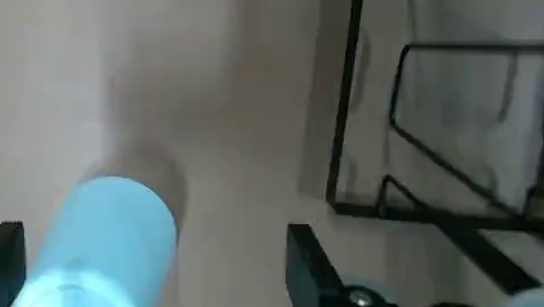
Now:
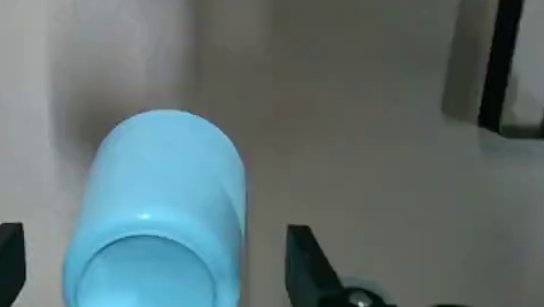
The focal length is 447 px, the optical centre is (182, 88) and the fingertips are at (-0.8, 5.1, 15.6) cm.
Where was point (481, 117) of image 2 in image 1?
[327, 196]
